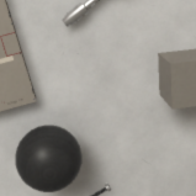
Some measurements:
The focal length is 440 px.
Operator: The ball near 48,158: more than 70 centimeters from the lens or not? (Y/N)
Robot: N
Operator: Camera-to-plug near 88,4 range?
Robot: I'd say 36.3 centimeters.
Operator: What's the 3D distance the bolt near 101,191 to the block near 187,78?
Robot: Just about 14.0 centimeters.
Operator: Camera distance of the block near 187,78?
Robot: About 36.2 centimeters.
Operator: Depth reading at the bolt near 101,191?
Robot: 42.3 centimeters or so.
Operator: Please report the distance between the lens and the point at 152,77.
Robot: The depth is 39.9 centimeters.
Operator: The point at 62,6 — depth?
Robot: The camera is 36.9 centimeters from the point at 62,6.
